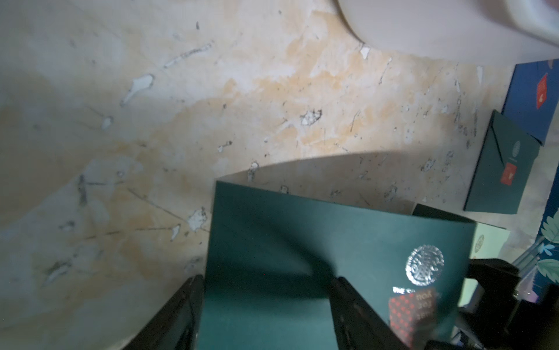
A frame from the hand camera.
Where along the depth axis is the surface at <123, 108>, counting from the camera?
It's roughly 7.1 centimetres from the lens.
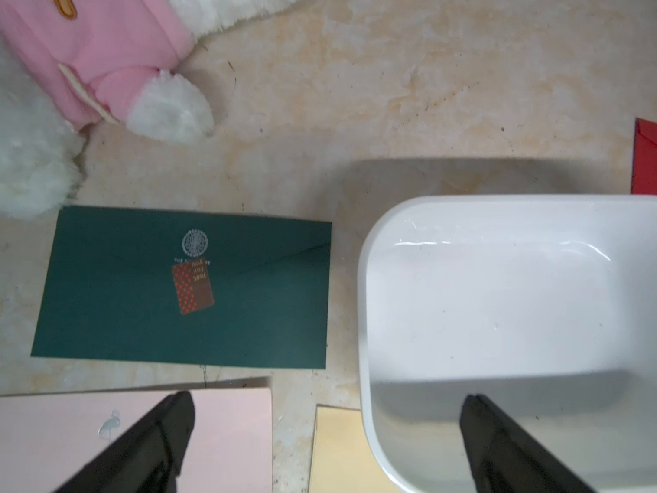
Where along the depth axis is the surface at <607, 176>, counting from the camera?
It's roughly 26.6 centimetres from the lens.
